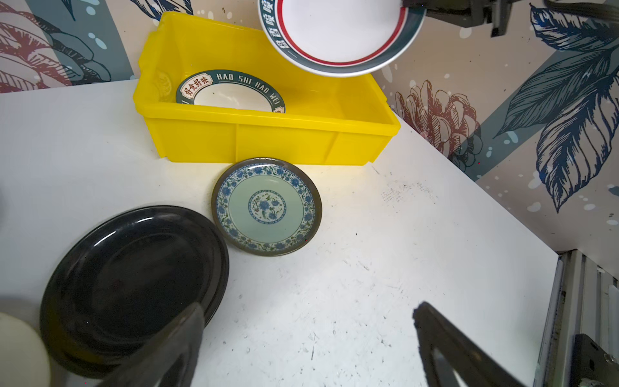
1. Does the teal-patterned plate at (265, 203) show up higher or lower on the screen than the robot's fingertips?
Higher.
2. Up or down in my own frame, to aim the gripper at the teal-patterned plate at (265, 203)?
Down.
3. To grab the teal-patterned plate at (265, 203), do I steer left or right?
Left.
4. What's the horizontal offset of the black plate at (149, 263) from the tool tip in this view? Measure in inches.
6.6 in to the left.
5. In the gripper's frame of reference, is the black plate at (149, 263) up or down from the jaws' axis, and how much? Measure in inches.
3.3 in down.
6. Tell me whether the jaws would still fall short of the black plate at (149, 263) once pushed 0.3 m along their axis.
Nope.
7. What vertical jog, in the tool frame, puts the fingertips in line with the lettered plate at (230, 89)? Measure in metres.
0.060 m up.
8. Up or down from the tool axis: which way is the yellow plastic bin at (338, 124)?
Up.
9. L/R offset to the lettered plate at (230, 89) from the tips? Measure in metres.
0.141 m to the left.
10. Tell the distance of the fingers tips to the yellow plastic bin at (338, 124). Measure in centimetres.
26.3 cm.
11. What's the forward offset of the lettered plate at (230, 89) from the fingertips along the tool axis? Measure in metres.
0.389 m.
